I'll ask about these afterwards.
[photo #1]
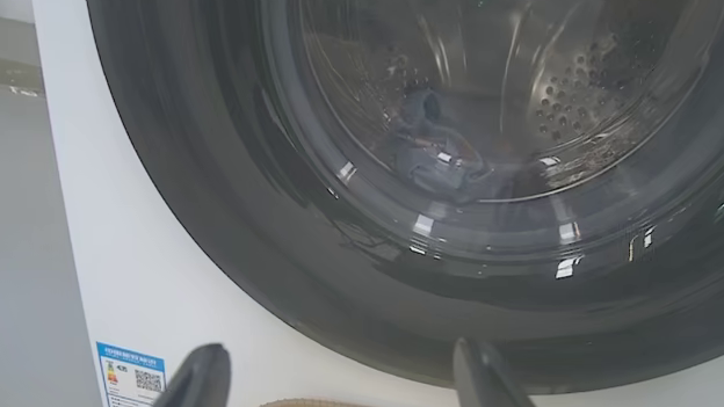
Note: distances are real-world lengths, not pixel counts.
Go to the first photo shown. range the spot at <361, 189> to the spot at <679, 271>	19.2 centimetres
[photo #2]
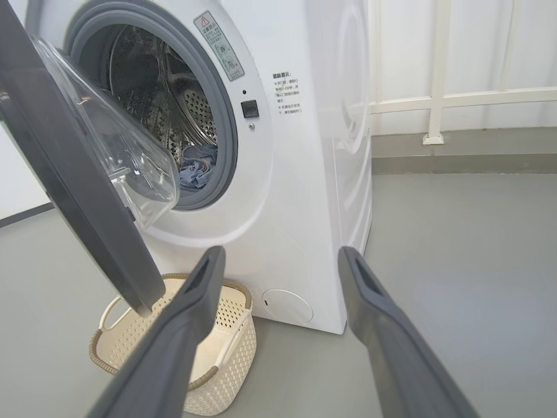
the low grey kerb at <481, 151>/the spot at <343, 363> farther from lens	the low grey kerb at <481, 151>
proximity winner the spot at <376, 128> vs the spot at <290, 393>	the spot at <290, 393>
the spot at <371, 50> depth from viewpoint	95.8 centimetres
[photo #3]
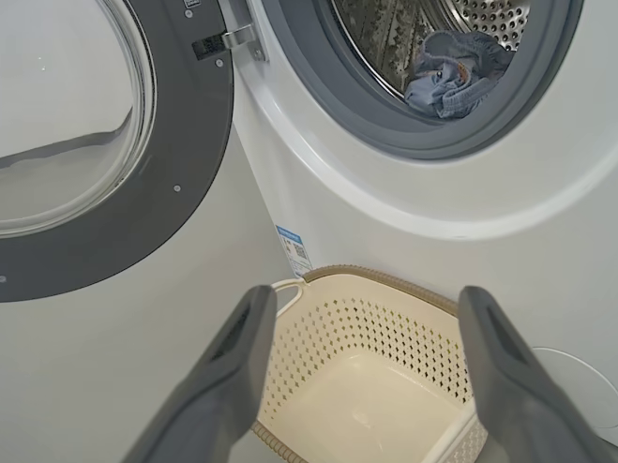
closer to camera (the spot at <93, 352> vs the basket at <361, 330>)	the basket at <361, 330>
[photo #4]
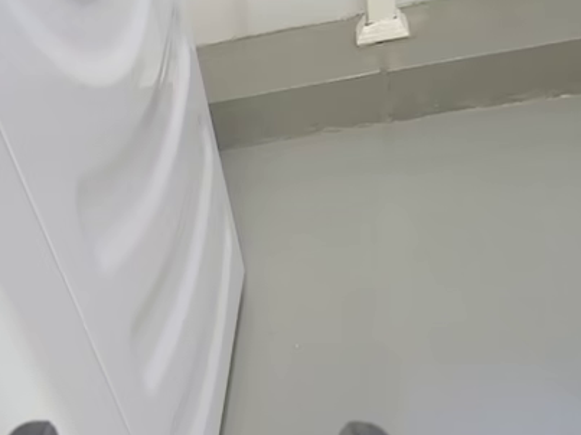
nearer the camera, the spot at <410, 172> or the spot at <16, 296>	the spot at <16, 296>
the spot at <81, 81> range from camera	34.8 centimetres
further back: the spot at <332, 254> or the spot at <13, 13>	the spot at <332, 254>
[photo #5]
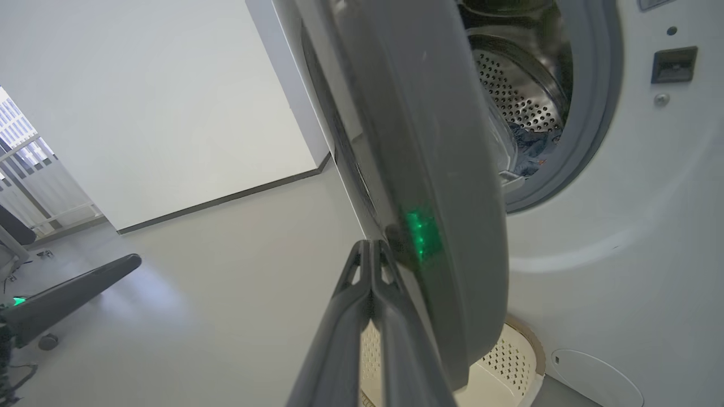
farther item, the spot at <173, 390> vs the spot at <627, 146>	the spot at <173, 390>
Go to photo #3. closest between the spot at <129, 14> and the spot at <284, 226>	the spot at <129, 14>
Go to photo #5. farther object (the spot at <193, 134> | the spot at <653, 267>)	the spot at <193, 134>
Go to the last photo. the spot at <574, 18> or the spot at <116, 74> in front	the spot at <574, 18>
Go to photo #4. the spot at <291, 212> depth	82.1 centimetres
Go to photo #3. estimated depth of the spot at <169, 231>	53.5 centimetres
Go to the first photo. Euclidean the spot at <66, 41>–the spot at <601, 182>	31.7 centimetres
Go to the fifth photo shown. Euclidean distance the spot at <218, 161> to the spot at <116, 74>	62.3 centimetres
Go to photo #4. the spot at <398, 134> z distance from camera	93.5 centimetres
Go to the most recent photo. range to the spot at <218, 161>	151.0 centimetres
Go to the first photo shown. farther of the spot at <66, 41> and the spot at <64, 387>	the spot at <64, 387>
